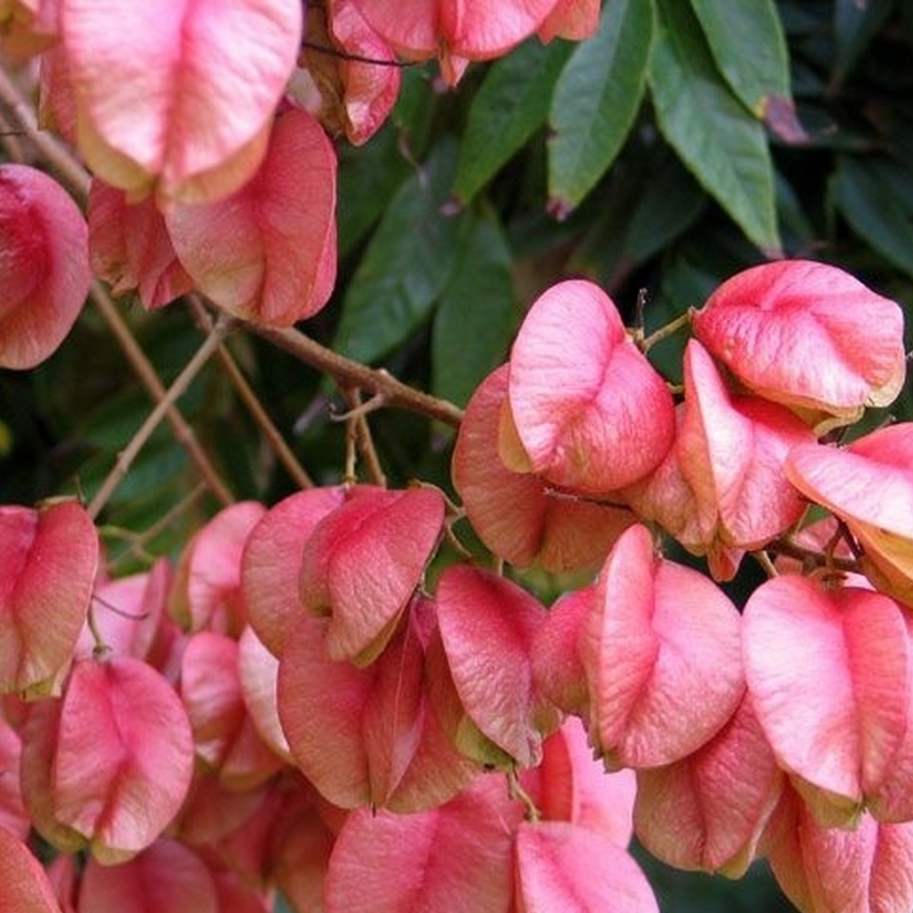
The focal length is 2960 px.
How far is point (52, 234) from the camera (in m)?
0.574
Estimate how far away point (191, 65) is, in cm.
45.0
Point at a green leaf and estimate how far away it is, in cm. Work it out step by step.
Location: (402, 263)
Opposite edges: (359, 361), (453, 144)
Size in the image = √((453 - 359)² + (361 - 144)²) = 236 px
Physical size ≈ 5.8 cm
Depth = focal length · physical size / size in the image = 2960 · 5.8 / 236 = 72.7 cm
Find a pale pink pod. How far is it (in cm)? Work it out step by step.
Location: (829, 685)
Opposite edges: (802, 576), (853, 818)
Size in the image = √((853 - 802)² + (818 - 576)²) = 247 px
Physical size ≈ 4.1 cm
Depth = focal length · physical size / size in the image = 2960 · 4.1 / 247 = 49.1 cm
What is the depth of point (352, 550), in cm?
53.0
